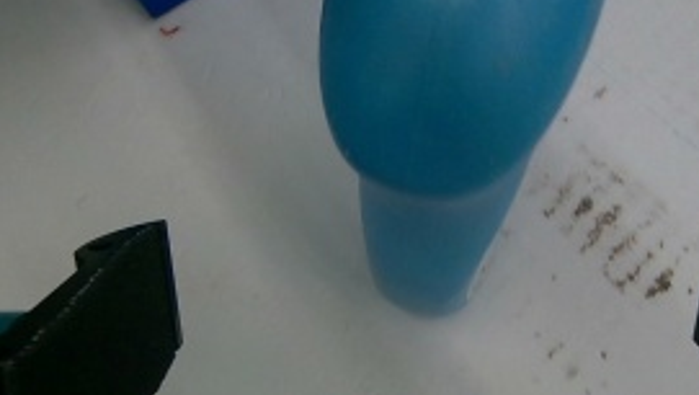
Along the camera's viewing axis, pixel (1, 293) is 26.3 cm out.
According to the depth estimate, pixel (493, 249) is 24.3 cm from the camera.
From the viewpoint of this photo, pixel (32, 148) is 29.0 cm away.
